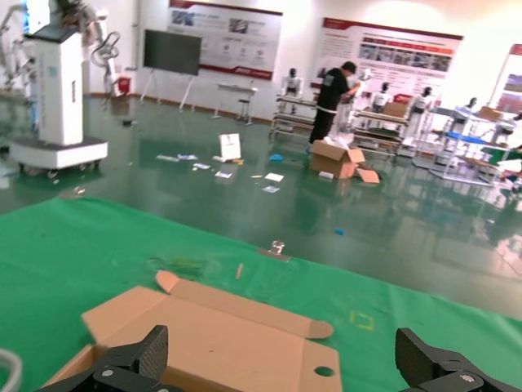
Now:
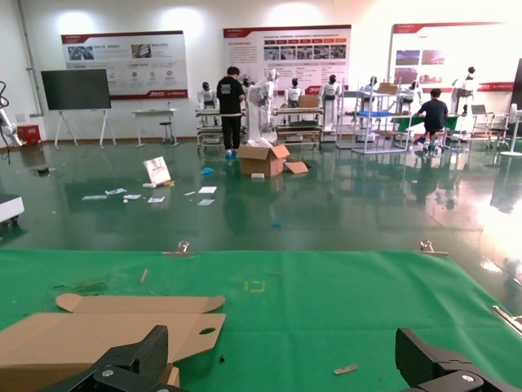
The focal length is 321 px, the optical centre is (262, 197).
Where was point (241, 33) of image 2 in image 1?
[342, 25]
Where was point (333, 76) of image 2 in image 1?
[428, 88]
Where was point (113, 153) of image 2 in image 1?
[189, 119]
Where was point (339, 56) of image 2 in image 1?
[440, 68]
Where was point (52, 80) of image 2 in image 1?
[151, 39]
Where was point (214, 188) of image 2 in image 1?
[281, 177]
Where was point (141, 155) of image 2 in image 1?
[214, 127]
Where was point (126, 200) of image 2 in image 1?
[195, 168]
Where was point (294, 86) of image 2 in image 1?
[382, 91]
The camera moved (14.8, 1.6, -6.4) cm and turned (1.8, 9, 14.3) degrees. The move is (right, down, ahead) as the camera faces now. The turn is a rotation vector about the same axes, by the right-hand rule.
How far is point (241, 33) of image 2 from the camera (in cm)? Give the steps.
In image 1: (342, 25)
Lens distortion: small
With the camera's turn undone = (342, 25) rotated by (-1.8, -9, -14.3) degrees = (248, 33)
Shift in x = 248 - 241 = 7 px, too small to triangulate
Depth by eye ≈ 659.1 cm
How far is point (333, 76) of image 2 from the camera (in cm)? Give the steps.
In image 1: (428, 88)
Lens distortion: small
With the camera's turn undone = (428, 88) rotated by (-1.8, -9, -14.3) degrees = (340, 76)
Shift in x = 340 - 333 = 7 px, too small to triangulate
Depth by eye ≈ 666.0 cm
